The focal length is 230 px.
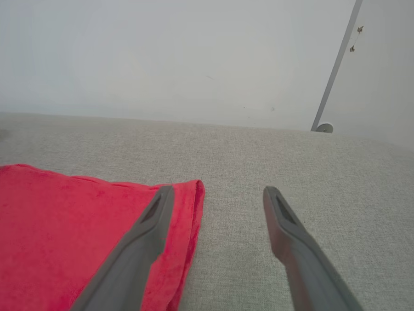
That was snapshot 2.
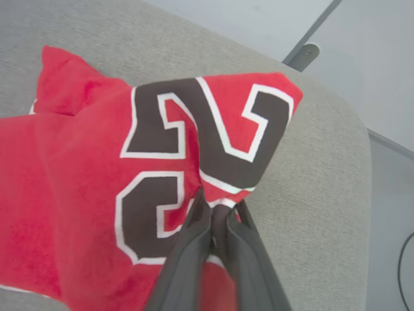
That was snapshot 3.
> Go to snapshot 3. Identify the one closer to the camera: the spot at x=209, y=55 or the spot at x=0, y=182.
The spot at x=0, y=182.
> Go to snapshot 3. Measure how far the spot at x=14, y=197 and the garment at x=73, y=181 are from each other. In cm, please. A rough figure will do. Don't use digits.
Six centimetres.
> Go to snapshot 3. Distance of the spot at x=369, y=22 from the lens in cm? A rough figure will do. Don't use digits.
Forty-one centimetres.
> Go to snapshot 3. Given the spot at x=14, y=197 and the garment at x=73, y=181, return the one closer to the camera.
The garment at x=73, y=181.
